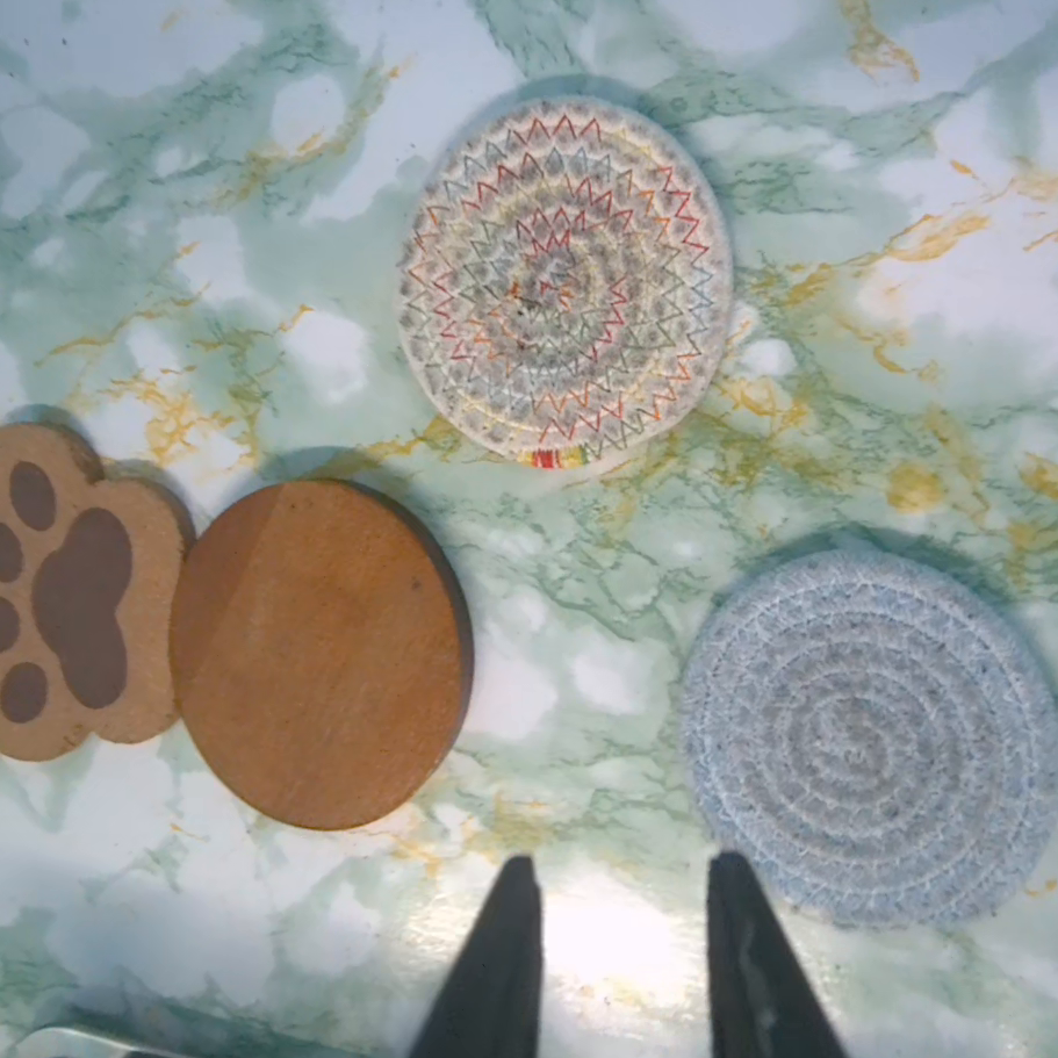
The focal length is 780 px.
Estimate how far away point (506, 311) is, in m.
0.243
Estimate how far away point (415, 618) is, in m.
0.249
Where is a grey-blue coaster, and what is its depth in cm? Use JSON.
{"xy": [871, 725], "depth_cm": 22.4}
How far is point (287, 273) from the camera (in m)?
0.265
